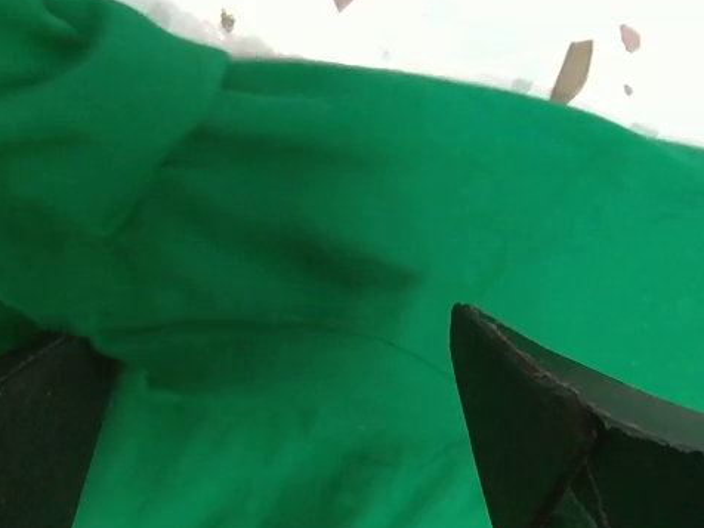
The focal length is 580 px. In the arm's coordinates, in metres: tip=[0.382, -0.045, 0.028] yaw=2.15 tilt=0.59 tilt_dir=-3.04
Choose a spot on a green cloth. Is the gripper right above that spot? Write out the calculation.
Green cloth: pixel (265, 232)
Spot straight below the gripper: (278, 312)
Gap right in the picture ≈ -0.002 m
Gap up in the picture ≈ 0.022 m
Picture right, in the arm's axes = (cos(yaw), sin(yaw)) = (cos(2.15), sin(2.15)) = (-0.547, 0.837)
Picture up, in the arm's axes = (-sin(yaw), cos(yaw)) = (-0.837, -0.547)
Move = gap right × picture right + gap up × picture up = -0.002 × (-0.547, 0.837) + 0.022 × (-0.837, -0.547) = (-0.017, -0.014) m
Goal = tip + move = (0.382, -0.045) + (-0.017, -0.014) = (0.365, -0.059) m
Length of the move = √((-0.017)² + (-0.014)²) = 0.022 m
Lined up (within 0.02 m)? 0.022 ≥ 0.02, so no
